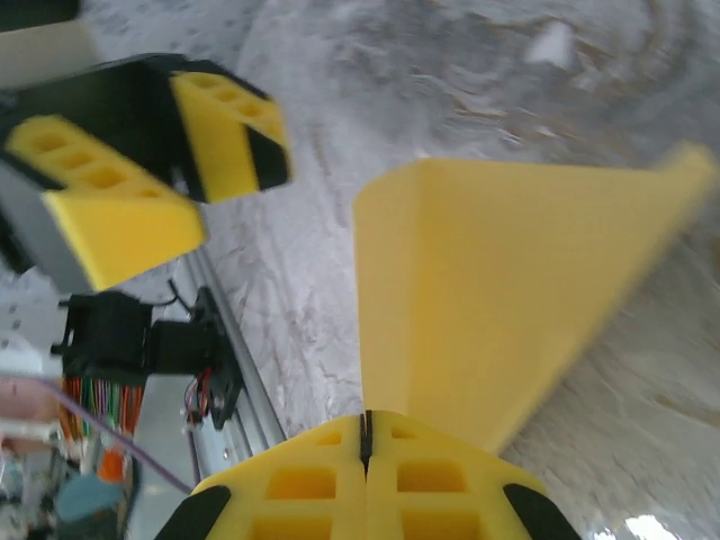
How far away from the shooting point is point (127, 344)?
0.429 m

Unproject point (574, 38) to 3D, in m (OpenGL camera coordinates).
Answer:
(0.086, 0.094, -0.176)

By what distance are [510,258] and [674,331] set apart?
0.066m

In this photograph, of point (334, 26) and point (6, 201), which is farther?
point (334, 26)

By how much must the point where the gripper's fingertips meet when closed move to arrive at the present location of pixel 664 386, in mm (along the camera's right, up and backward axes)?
(92, 0, -40)

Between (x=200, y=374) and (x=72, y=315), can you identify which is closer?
(x=72, y=315)

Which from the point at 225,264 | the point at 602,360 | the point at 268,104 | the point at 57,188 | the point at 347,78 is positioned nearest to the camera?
the point at 57,188

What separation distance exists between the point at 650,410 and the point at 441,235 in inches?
4.69

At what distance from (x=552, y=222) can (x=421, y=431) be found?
0.393ft

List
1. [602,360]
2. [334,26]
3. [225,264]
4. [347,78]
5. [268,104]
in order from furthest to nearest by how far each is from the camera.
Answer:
[225,264], [334,26], [347,78], [268,104], [602,360]

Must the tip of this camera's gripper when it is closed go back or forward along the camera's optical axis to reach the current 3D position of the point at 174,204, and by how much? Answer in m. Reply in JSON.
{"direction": "forward", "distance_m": 0.037}

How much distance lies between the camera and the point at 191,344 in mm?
472

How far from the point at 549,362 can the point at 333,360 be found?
15.9 cm

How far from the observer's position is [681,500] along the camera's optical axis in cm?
12.6

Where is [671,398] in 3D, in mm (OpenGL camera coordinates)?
(93, -39, -131)

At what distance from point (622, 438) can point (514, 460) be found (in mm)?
45

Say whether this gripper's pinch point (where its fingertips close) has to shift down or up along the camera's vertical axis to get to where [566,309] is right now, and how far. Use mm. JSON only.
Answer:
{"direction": "up", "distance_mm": 21}

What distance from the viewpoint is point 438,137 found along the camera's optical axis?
9.35 inches

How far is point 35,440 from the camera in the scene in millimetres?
1191

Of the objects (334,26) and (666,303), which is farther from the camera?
(334,26)

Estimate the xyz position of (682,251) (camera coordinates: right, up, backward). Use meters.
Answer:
(0.099, 0.006, -0.134)

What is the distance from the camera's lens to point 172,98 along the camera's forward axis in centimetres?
18.1

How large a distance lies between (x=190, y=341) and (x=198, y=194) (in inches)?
12.06

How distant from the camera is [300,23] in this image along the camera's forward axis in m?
0.431

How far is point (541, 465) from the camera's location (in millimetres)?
162

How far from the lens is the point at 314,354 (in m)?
0.318

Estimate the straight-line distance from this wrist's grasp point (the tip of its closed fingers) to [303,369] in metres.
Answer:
0.241
